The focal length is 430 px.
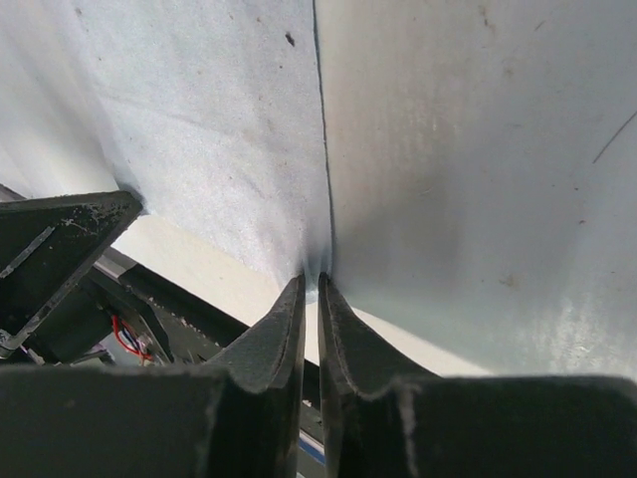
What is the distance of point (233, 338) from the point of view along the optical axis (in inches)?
10.54

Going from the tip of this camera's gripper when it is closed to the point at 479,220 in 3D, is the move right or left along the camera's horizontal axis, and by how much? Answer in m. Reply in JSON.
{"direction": "right", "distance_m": 0.037}

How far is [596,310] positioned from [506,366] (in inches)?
1.35

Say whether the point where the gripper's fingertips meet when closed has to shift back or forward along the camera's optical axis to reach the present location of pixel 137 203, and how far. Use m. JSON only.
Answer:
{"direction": "forward", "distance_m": 0.057}

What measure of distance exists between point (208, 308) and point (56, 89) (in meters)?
0.154

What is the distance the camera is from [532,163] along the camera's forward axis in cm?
7.9

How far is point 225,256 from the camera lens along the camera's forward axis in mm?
191

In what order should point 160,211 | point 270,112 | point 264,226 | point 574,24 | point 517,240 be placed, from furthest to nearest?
point 160,211, point 264,226, point 270,112, point 517,240, point 574,24

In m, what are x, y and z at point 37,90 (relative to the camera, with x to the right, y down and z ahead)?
(-0.148, -0.078, 0.223)

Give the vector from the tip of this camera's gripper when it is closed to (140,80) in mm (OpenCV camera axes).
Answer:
(-60, -73, 0)

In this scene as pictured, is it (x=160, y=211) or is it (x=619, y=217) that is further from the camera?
(x=160, y=211)

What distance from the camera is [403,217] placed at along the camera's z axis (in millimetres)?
107

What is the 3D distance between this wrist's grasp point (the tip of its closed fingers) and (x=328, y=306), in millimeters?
34

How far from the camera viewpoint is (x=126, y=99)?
0.165m

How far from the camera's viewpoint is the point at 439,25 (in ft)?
0.247

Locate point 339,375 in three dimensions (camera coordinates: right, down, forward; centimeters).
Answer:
(0.4, 2.3, 7.2)

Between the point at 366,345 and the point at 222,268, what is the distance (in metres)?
0.124

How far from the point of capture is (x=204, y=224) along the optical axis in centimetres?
18.4

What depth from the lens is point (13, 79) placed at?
23.8 cm

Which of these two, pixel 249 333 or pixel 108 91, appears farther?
pixel 108 91

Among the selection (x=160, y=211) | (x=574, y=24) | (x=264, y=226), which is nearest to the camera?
(x=574, y=24)

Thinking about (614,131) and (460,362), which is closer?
(614,131)

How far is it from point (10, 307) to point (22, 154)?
0.201m

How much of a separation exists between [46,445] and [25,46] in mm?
233

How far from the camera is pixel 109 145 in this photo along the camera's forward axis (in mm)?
203

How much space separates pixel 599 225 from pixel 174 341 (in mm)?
321

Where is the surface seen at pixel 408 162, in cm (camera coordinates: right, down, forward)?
(2.0, -1.7, 9.7)
